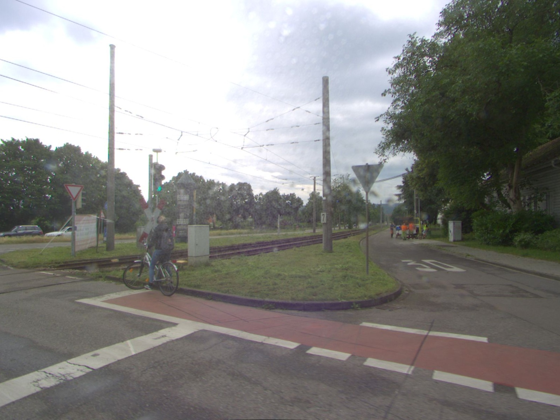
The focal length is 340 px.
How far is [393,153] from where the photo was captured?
25.8m

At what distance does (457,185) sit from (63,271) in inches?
910

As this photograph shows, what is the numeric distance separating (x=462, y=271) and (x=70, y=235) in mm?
34392

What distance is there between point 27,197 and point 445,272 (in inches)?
2010

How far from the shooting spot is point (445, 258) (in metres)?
16.4

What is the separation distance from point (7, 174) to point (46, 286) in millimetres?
46555

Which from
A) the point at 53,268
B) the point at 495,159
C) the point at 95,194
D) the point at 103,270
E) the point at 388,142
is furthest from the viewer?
the point at 95,194

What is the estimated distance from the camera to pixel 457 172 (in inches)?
924

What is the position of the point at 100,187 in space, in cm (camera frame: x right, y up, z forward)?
(-2912, 345, 5455)

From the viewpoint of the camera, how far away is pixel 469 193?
22.2 meters

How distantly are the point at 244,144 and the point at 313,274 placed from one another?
10.6 metres

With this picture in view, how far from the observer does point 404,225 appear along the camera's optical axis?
1368 inches

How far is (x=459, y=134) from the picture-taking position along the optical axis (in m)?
20.1

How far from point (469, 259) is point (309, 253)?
7144 millimetres

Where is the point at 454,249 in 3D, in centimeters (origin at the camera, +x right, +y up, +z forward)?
(1043, -225, 2105)

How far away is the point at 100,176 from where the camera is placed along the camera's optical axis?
55.6m

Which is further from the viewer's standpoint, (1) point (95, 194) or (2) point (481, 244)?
(1) point (95, 194)

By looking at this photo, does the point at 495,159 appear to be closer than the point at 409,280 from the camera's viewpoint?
No

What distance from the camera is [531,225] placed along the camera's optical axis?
19.5m

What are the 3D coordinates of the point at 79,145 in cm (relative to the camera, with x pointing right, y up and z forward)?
(-3248, 1006, 5434)

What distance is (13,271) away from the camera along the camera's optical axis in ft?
37.1

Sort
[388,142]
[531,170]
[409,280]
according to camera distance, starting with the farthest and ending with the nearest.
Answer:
[388,142]
[531,170]
[409,280]

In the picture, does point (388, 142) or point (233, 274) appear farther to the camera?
point (388, 142)
